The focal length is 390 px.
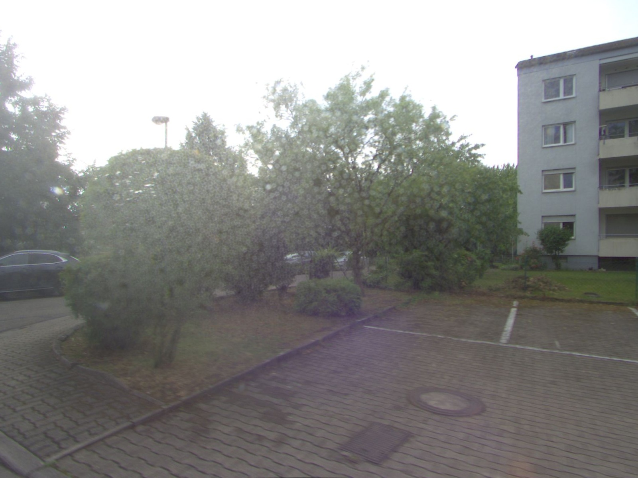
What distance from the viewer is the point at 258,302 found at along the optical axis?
34.5ft

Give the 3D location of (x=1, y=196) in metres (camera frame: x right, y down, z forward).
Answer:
(-12.52, -1.62, 14.86)

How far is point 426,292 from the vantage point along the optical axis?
41.6 feet

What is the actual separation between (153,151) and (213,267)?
1341 mm

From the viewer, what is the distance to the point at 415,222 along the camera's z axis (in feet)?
42.0

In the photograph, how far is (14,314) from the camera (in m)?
8.69

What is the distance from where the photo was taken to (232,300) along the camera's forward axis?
1070cm

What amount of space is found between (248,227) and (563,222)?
25987 millimetres

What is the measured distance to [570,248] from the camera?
2464cm

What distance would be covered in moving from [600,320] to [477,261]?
5296 mm

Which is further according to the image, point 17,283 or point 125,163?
point 17,283

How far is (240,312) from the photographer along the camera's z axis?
8.95 meters

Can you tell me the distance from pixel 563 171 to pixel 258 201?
22.8m

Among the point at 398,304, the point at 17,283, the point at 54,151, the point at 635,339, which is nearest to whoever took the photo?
the point at 635,339

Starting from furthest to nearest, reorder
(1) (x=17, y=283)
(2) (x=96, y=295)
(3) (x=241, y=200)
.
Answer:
(1) (x=17, y=283) → (2) (x=96, y=295) → (3) (x=241, y=200)

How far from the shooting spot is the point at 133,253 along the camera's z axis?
149 inches

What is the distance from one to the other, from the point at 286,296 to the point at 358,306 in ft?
11.3

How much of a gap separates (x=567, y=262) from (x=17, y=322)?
89.9 ft

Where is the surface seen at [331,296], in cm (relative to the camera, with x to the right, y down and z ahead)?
(25, 118, 828)

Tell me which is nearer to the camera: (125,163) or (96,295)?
(125,163)

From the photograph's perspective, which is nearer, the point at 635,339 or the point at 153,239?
the point at 153,239

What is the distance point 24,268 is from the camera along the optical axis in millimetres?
11506

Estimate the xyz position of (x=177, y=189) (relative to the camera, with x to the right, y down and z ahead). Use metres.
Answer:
(-1.35, -0.45, 3.67)
